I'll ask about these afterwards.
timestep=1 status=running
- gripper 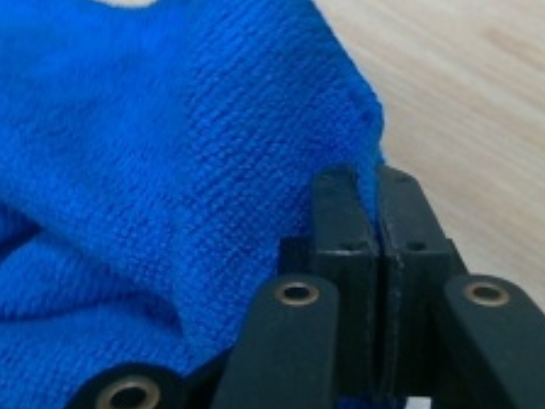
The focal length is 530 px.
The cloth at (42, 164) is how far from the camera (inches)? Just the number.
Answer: 4.8
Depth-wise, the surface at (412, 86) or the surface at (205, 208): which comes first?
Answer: surface at (205, 208)
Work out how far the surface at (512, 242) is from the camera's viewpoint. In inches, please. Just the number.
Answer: 5.3
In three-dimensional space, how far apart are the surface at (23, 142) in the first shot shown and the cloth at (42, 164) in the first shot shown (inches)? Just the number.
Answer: 0.4
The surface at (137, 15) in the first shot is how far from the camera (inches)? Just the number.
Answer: 6.9
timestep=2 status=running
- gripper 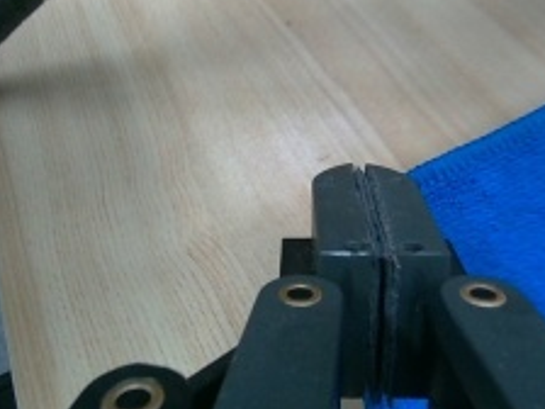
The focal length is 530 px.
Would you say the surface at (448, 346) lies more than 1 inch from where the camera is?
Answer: Yes
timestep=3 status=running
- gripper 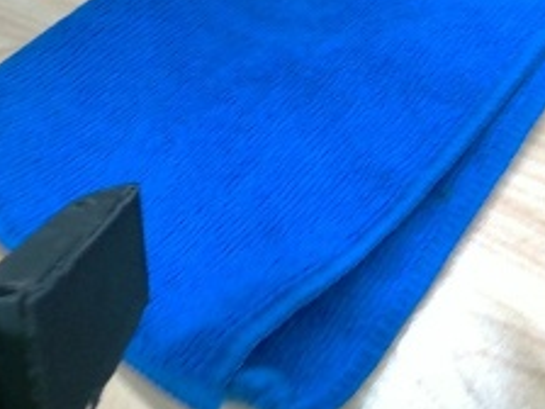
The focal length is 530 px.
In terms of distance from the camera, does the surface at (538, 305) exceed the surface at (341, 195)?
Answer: No
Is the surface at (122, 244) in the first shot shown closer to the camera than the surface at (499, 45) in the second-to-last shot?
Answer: Yes
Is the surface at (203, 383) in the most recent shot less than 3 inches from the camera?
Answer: No
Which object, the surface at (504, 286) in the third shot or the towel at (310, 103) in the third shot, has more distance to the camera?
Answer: towel at (310, 103) in the third shot
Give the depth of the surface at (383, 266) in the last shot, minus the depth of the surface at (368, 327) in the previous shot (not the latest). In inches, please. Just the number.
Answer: 2.0
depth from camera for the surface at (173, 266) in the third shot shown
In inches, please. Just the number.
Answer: 5.5
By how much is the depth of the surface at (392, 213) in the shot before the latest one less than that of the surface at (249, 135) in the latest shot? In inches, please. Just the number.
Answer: 2.8
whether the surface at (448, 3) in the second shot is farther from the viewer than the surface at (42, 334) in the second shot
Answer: Yes
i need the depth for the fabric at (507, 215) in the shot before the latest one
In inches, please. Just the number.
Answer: 5.6
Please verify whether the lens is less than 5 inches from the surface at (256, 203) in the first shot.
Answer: Yes
